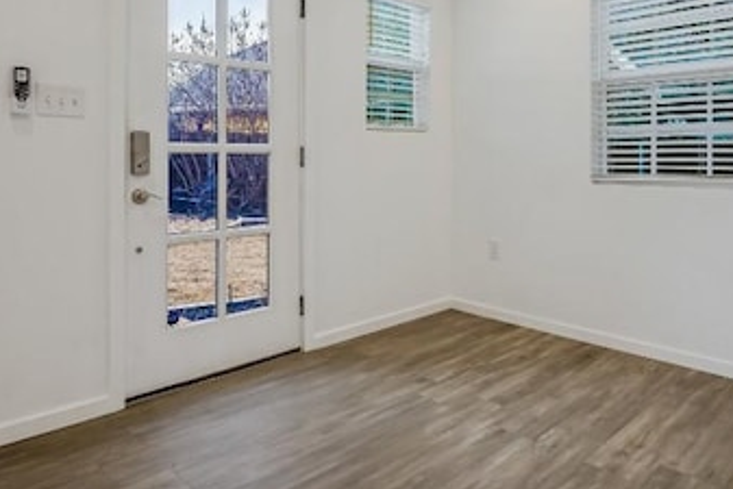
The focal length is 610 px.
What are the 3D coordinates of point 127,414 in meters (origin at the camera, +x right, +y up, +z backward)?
(-1.07, -0.74, -2.89)

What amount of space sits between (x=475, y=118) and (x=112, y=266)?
2.60 metres

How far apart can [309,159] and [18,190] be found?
1.52m

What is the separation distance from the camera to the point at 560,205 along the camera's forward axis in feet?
12.7

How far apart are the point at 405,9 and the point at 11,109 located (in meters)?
2.59

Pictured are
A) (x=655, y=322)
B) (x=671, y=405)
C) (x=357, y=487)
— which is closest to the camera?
(x=357, y=487)

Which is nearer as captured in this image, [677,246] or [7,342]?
[7,342]

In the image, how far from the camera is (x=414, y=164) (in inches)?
166

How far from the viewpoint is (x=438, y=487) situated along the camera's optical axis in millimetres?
2294

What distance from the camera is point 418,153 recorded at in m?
4.22

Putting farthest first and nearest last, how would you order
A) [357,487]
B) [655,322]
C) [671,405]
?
[655,322] → [671,405] → [357,487]

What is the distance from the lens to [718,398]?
9.91 feet

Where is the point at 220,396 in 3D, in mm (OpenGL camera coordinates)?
(-691, -702, -3063)

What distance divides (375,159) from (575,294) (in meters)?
1.52

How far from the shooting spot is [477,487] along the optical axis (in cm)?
229

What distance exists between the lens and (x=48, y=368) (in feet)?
8.87

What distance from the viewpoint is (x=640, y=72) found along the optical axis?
3.39 meters

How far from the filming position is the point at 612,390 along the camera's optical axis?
314 centimetres

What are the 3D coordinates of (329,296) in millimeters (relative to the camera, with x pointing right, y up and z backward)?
(-220, -292, -3777)

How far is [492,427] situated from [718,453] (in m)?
0.88

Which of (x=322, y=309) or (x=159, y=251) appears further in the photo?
(x=322, y=309)

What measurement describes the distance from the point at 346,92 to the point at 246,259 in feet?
3.91

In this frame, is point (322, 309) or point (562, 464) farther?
point (322, 309)
